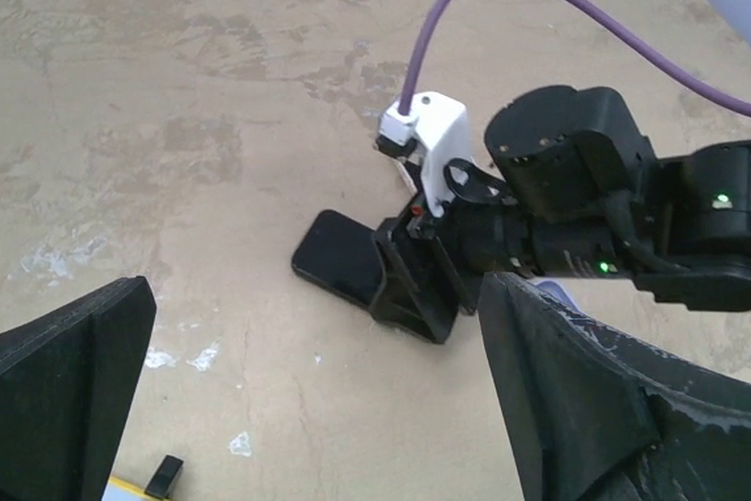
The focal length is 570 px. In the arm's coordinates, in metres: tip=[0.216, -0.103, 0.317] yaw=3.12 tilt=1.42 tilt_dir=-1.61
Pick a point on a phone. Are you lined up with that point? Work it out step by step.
Phone: at (334, 261)
Spot straight below the gripper: (273, 464)
Gap right in the image ≈ 0.040 m
Gap up in the image ≈ 0.157 m
Image right, in the arm's axes = (cos(yaw), sin(yaw)) = (cos(3.12), sin(3.12)) = (-1.000, 0.022)
Image up, in the arm's axes = (-sin(yaw), cos(yaw)) = (-0.022, -1.000)
Move = gap right × image right + gap up × image up = 0.040 × (-1.000, 0.022) + 0.157 × (-0.022, -1.000) = (-0.043, -0.156) m
New position = tip + move = (0.216, -0.103) + (-0.043, -0.156) = (0.173, -0.259) m
Distance to move = √((-0.043)² + (-0.156)²) = 0.162 m
Lined up (within 0.02 m)? 0.162 ≥ 0.02, so no
